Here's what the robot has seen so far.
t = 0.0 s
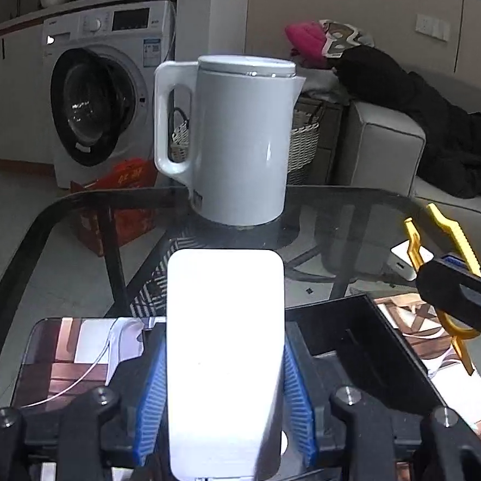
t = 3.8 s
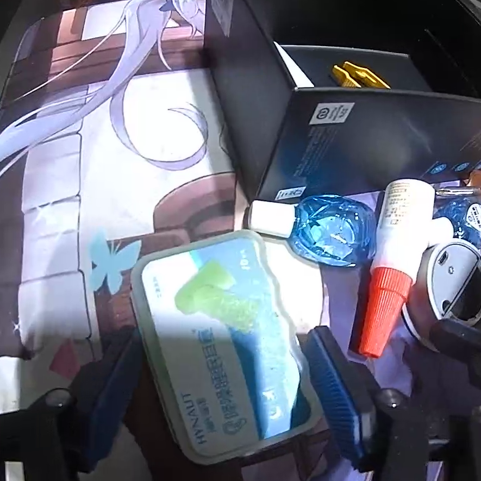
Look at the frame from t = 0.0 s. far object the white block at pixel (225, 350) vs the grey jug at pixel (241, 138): the grey jug
